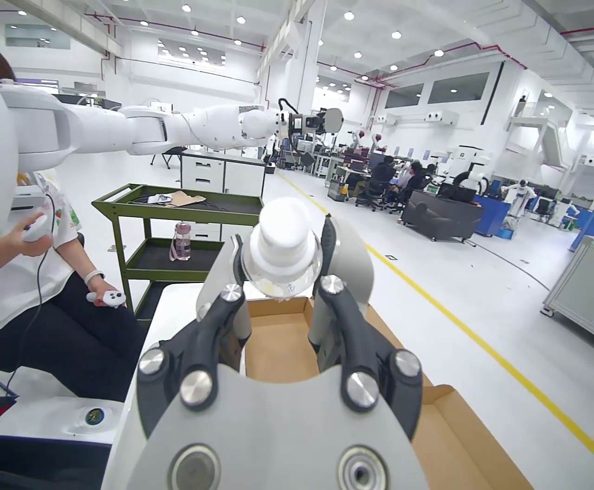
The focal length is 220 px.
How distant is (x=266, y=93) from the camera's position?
616.9cm

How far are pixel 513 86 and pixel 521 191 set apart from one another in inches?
100.09

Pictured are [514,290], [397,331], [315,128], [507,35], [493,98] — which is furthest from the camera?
[493,98]

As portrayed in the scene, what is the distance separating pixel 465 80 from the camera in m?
5.239

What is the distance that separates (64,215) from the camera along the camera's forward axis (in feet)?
2.308

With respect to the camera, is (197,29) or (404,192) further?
(197,29)

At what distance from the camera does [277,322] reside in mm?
671

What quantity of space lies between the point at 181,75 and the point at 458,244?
24.886ft

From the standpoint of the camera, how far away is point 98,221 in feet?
7.125

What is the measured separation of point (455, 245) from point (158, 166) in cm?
521.6

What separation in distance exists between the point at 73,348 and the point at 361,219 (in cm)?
345.5

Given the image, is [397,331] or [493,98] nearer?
[397,331]

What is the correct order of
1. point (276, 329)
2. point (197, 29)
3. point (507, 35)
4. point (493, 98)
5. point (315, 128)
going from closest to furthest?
point (315, 128) → point (276, 329) → point (507, 35) → point (493, 98) → point (197, 29)

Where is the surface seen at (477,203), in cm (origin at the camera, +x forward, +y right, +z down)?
(297.7, 263.5, -40.8)

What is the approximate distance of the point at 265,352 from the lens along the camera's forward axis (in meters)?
0.575

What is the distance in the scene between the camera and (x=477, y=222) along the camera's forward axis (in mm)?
2971

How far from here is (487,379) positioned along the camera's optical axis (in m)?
1.158

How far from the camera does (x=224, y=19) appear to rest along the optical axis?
5246 millimetres

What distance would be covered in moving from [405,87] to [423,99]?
728 millimetres

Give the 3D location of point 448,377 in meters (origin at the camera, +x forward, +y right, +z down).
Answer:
(1.150, 0.878, 0.810)

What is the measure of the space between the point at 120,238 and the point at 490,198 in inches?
174.96

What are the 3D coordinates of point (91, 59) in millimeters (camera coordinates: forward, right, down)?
(5257, -5155, -4488)

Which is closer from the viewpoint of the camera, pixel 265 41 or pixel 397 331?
pixel 397 331
